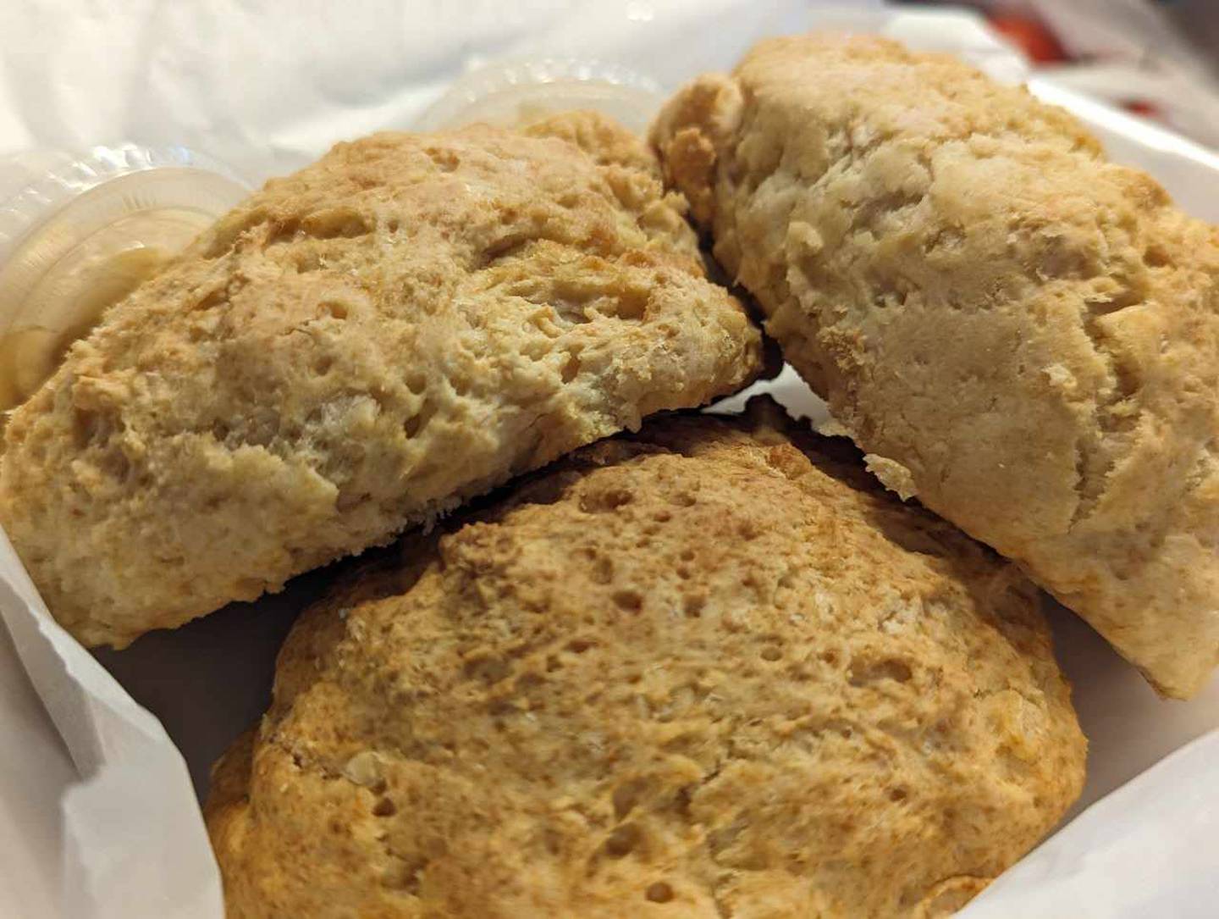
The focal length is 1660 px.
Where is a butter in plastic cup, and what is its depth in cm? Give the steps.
Location: (543, 93)
Opposite edges: (417, 119), (659, 88)
Apparent size = sqrt((659 - 417)**2 + (119 - 88)**2) = 244 px
Real size ~ 6.0 cm
Distance from the camera = focal length * real size / apparent size = 1660 * 6.0 / 244 = 40.8 cm
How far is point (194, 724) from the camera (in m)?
0.333
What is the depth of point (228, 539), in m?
0.297
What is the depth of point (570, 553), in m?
0.301
